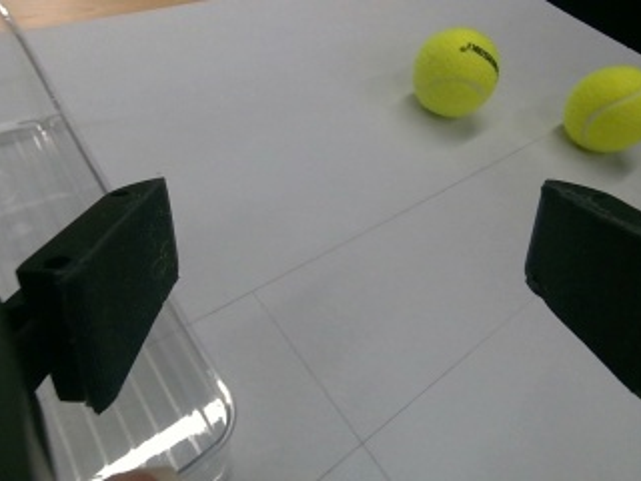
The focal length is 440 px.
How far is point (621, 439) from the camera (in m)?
0.213
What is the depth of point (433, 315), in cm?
23.7
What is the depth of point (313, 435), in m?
0.188
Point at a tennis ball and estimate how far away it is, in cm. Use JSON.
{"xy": [615, 103], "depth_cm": 32.1}
